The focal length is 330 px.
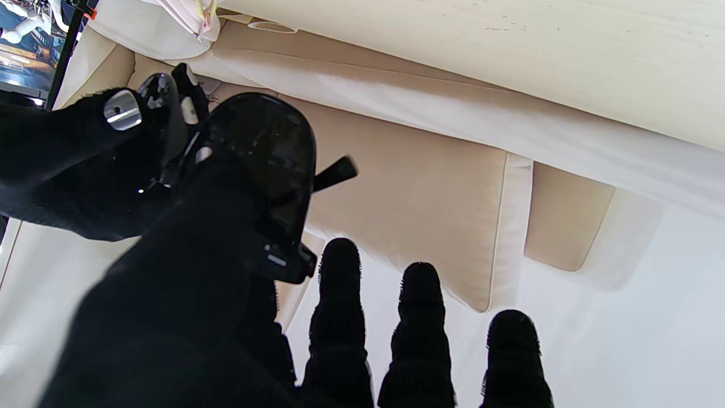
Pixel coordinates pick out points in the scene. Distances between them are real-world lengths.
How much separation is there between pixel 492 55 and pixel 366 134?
21.1 cm

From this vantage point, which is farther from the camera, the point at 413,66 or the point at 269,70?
the point at 269,70

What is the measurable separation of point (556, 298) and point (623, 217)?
12.6 centimetres

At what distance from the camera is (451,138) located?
0.473 meters

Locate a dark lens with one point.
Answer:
(270, 159)

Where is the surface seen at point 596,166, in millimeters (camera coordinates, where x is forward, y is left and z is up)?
(404, -283, 45)

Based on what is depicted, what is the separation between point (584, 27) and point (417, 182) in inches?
10.43

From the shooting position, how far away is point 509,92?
0.441m

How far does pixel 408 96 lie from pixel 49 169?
41.9cm

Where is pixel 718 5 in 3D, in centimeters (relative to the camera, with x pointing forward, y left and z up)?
(19.0, -20.4, 11.4)

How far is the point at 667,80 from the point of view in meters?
0.285

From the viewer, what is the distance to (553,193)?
1.394 ft

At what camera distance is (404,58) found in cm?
48.8

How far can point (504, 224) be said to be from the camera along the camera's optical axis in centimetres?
43.8

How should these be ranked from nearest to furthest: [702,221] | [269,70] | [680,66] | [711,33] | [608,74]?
[711,33], [680,66], [608,74], [702,221], [269,70]

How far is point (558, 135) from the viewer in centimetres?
41.3

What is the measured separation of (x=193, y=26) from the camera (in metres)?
0.381

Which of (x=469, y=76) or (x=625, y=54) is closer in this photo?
(x=625, y=54)
